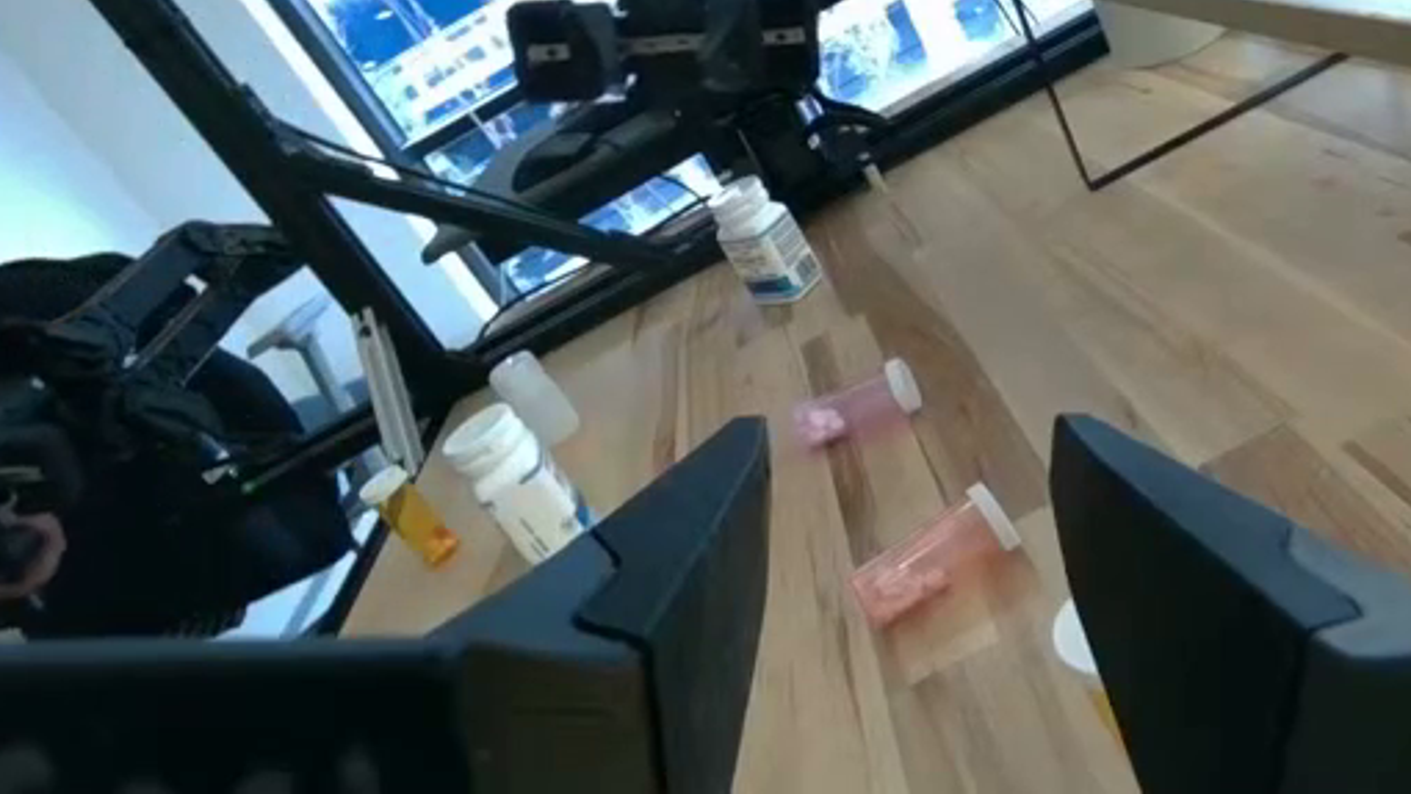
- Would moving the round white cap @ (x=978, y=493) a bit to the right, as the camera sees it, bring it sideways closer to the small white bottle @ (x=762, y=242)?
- No.
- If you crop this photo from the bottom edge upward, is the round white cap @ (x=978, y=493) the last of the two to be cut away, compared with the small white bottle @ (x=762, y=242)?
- No.
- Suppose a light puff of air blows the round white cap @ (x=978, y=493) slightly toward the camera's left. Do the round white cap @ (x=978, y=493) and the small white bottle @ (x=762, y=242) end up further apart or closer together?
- Closer together.
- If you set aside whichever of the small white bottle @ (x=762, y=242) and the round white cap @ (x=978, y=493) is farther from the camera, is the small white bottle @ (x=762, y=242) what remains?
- No.
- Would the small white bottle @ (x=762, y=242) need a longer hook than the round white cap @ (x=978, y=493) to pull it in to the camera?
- Yes.
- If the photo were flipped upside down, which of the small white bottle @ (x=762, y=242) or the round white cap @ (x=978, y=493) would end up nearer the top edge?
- The round white cap.
